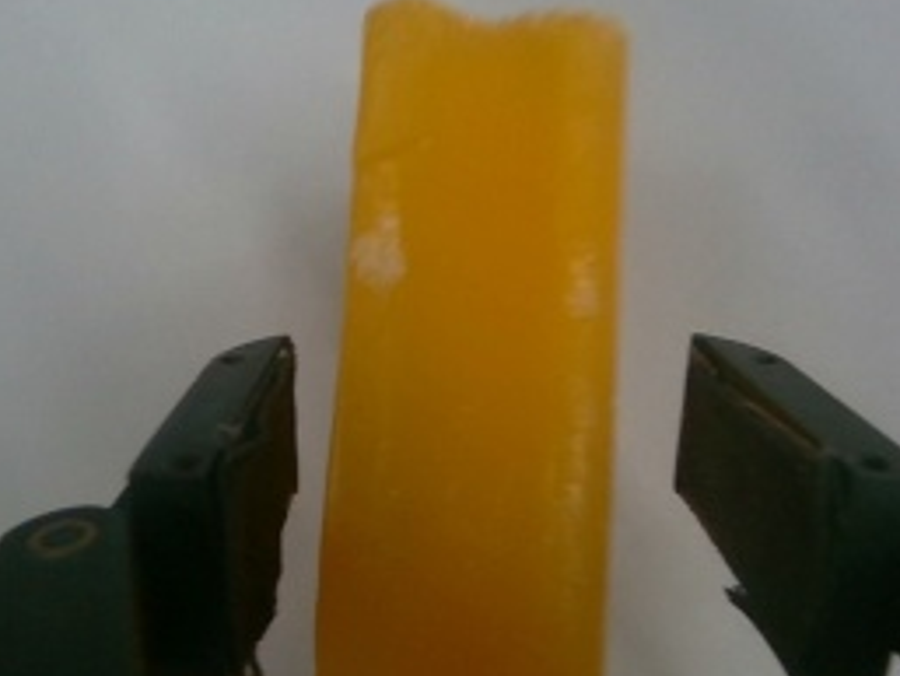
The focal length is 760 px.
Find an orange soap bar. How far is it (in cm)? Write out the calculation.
Location: (471, 460)
Edge pixels: (341, 382), (610, 393)
Apparent span = √((610 − 341)² + (393 − 382)²) = 269 px
True span ≈ 2.9 cm
Distance from the camera = focal length × true span / apparent span = 760 × 2.9 / 269 = 8.2 cm
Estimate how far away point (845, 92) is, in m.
0.149
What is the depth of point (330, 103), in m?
0.148
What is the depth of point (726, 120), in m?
0.148
